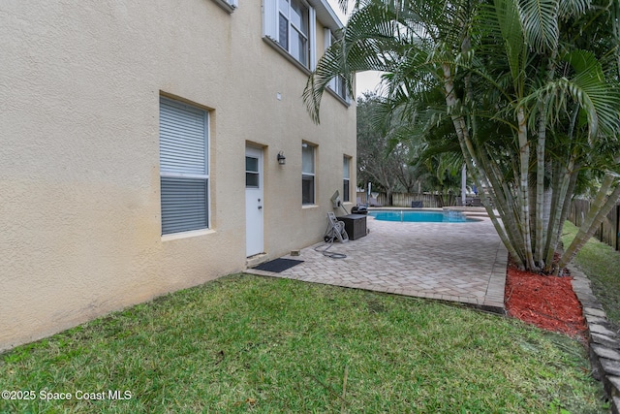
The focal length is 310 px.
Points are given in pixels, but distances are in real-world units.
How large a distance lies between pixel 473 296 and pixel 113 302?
4.54 metres

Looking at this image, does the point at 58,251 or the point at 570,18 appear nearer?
the point at 58,251

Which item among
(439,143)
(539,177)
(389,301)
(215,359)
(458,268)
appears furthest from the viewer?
(439,143)

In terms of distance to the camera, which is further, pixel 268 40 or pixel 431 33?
pixel 268 40

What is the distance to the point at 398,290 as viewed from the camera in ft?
14.9

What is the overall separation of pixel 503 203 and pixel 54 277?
6.67 m

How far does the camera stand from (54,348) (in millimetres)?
2832

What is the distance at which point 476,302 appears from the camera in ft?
13.0

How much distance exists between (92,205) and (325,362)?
293 centimetres

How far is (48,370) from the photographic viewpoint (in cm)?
248

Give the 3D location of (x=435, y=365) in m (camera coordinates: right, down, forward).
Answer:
(1.06, 1.34, 2.62)

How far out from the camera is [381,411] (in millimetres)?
2092

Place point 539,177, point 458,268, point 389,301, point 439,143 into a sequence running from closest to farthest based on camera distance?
point 389,301
point 539,177
point 458,268
point 439,143

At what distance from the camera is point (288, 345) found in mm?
2957

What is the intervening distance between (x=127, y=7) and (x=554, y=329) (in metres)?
6.11

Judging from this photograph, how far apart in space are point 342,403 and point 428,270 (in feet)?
13.5

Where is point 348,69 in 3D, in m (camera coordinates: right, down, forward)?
(0.68, -2.46, 5.54)

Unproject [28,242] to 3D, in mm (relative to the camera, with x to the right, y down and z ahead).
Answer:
(-2604, 332, 2869)

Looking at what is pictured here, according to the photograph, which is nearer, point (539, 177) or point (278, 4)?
point (539, 177)

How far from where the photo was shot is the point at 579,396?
2250mm

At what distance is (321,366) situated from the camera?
103 inches

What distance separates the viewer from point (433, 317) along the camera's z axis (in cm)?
360

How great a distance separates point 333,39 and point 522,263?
806cm
